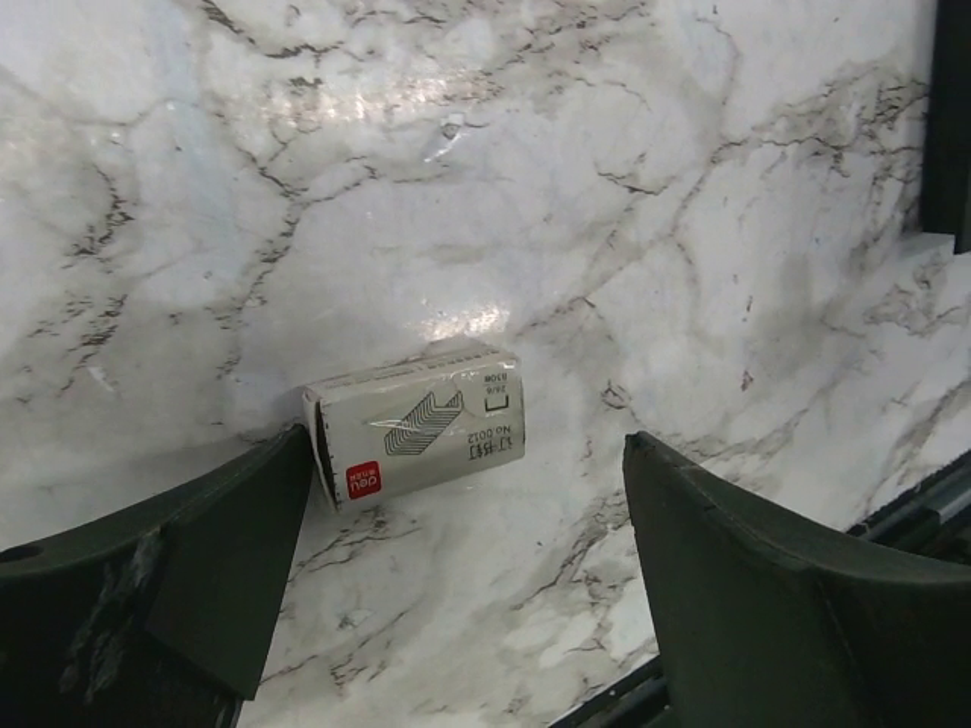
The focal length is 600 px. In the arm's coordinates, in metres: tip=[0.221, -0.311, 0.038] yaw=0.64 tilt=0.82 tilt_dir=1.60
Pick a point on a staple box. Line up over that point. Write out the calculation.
Staple box: at (417, 422)
Going straight down, the gripper lands at: (450, 437)
Gap right in the image ≈ -0.009 m
Gap up in the image ≈ 0.006 m
Image right, in the arm's axes = (cos(yaw), sin(yaw)) = (cos(0.64), sin(0.64)) = (0.802, 0.597)
Image up, in the arm's axes = (-sin(yaw), cos(yaw)) = (-0.597, 0.802)
Move = gap right * image right + gap up * image up = -0.009 * (0.802, 0.597) + 0.006 * (-0.597, 0.802) = (-0.011, -0.001) m
New position = tip + move = (0.221, -0.311) + (-0.011, -0.001) = (0.210, -0.312) m
Distance to move = sqrt((-0.011)^2 + (-0.001)^2) = 0.011 m
Lined up to begin with (within 0.02 m)? 0.011 < 0.02, so yes
